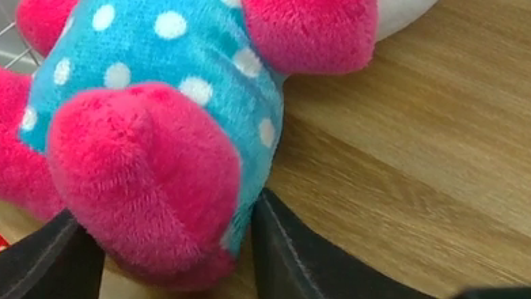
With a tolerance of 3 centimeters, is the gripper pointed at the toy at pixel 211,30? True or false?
false
